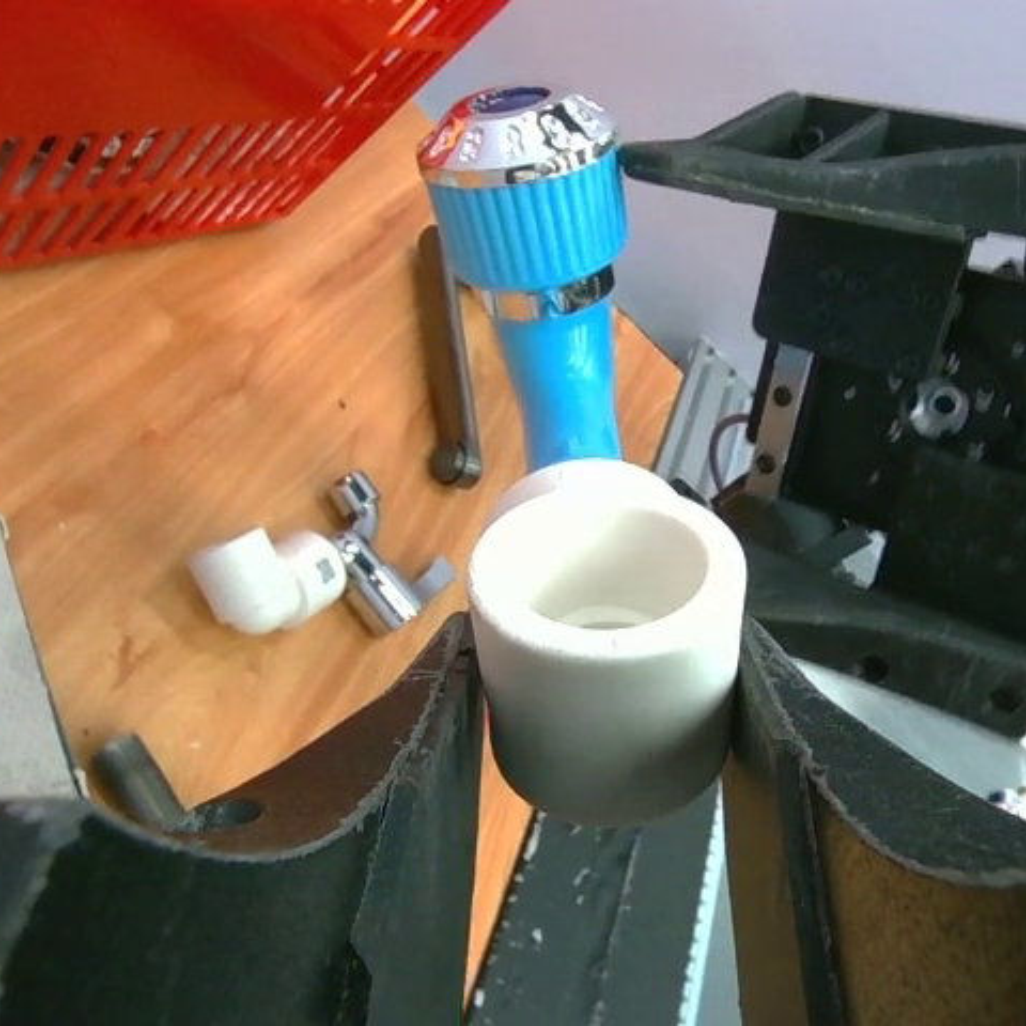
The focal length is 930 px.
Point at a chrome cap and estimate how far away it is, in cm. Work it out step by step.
Position in the image: (522, 133)
Edges: (420, 146), (613, 122)
Size in pixels = √((613 − 420)² + (146 − 122)²) = 194 px
True size ≈ 3.5 cm
Distance from the camera = focal length × true size / size in pixels = 930 × 3.5 / 194 = 16.8 cm
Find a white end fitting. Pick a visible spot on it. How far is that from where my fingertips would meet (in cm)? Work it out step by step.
Where the fingertips would meet: at (608, 630), depth ≈ 14.9 cm
White end fitting: at (610, 561), depth ≈ 12.0 cm
Forward = object depth − fingertip depth = 12.0 − 14.9 = -2.9 cm
Right of the fingertips ≈ 0.0 cm
Down from the fingertips ≈ -1.2 cm
Total distance = √(forward² + right² + down²) = √((-2.9)² + 0.0² + (-1.2)²) = 3.1 cm
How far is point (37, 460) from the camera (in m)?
0.385
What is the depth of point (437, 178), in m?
0.163
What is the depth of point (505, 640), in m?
0.106
